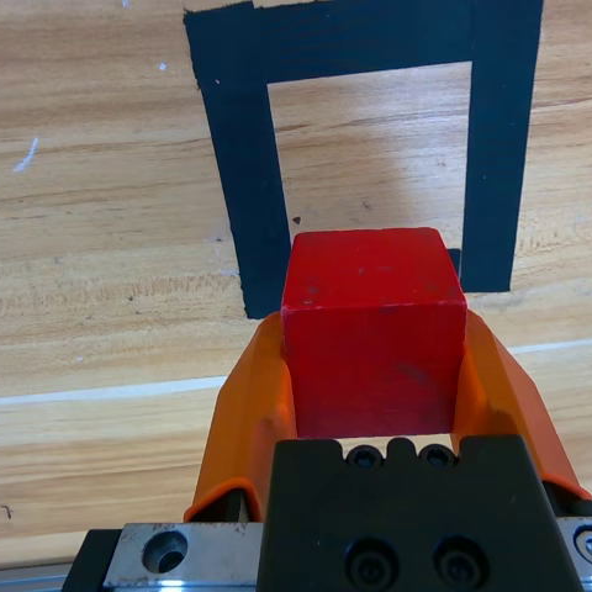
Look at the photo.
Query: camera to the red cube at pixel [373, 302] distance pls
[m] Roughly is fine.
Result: 0.10m
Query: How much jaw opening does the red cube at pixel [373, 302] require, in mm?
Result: 39mm
